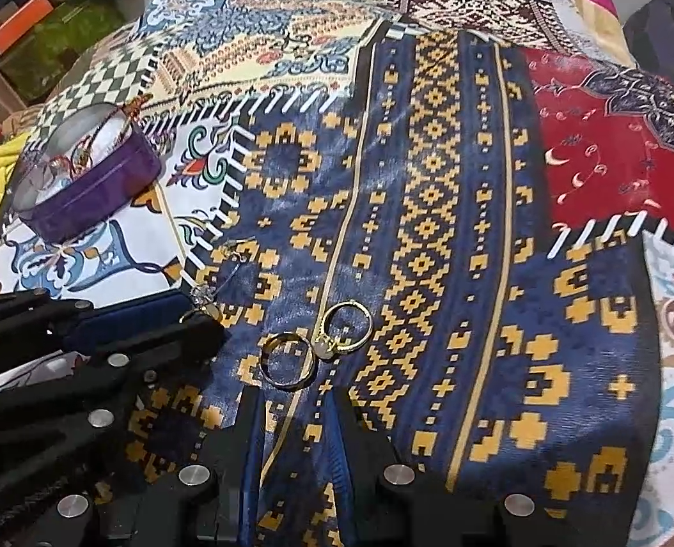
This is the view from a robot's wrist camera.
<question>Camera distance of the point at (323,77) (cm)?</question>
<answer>19.5 centimeters from the camera.</answer>
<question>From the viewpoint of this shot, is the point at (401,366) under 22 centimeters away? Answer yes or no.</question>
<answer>Yes</answer>
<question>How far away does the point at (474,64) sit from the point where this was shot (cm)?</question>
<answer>18.1 centimeters.</answer>
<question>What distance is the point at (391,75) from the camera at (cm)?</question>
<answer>19.2 centimeters.</answer>
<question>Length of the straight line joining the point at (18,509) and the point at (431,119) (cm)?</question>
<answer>Just about 21.6 centimeters.</answer>
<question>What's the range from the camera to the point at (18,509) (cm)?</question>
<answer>It's roughly 5.6 centimeters from the lens.</answer>
